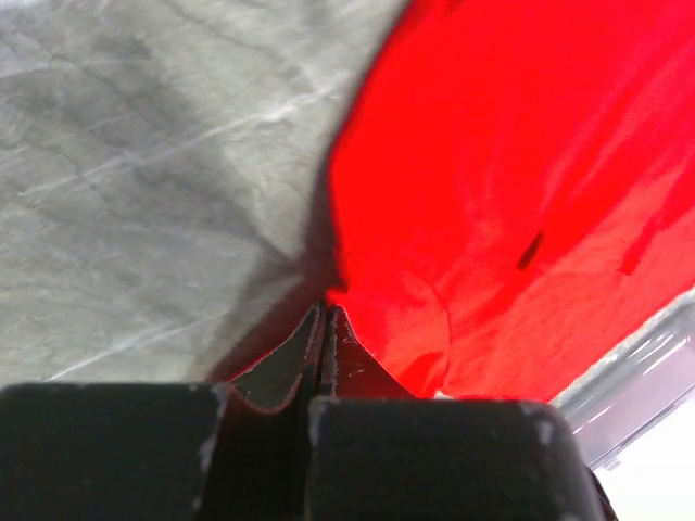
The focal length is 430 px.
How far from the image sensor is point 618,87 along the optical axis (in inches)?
6.84

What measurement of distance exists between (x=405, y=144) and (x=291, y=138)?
4.2 cm

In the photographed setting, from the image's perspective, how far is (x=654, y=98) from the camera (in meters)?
0.197

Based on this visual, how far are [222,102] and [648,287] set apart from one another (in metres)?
0.482

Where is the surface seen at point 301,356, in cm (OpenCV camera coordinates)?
(-1.0, 2.1, 9.5)

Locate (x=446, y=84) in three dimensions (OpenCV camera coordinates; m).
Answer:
(0.033, -0.058, 0.137)

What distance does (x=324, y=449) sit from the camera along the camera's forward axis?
0.031 metres

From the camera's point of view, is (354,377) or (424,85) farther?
(424,85)

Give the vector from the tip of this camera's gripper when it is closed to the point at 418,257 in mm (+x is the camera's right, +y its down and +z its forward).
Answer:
(38, -20, 42)

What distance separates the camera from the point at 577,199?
0.732ft

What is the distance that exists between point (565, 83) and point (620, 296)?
1.060ft

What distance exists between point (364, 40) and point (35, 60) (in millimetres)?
78

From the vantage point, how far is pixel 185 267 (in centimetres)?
13.8

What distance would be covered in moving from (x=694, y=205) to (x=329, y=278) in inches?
11.87

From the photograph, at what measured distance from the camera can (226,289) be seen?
0.503 ft

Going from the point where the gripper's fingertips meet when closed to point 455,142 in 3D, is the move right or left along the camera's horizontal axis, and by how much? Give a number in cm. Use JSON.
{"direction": "right", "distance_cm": 4.6}

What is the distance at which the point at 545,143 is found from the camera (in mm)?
176

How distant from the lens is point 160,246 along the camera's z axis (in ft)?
0.422

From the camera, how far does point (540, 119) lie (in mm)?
167

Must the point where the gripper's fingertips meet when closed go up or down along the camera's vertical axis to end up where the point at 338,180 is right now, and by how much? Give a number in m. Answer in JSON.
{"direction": "up", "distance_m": 0.045}

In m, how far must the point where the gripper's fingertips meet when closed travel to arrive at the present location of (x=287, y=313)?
0.035

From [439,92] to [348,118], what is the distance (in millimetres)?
32

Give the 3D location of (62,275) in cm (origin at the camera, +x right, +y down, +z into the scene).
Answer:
(-8.0, 0.3, 11.9)

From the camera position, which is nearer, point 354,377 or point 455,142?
point 354,377

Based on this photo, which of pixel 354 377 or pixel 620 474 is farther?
pixel 620 474

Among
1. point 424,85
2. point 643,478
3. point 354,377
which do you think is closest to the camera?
point 354,377

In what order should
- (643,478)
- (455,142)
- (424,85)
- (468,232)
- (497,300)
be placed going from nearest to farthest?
(424,85), (455,142), (468,232), (497,300), (643,478)
